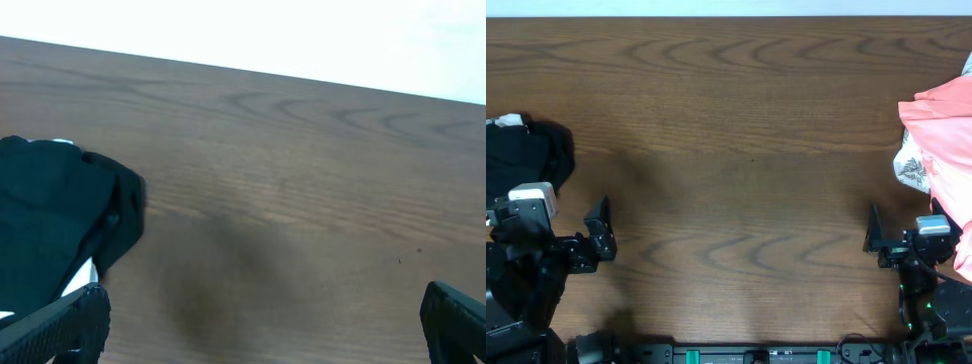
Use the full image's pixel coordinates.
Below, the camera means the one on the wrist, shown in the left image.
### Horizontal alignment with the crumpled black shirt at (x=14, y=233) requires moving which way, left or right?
left

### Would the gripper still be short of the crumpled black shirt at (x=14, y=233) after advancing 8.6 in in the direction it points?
no

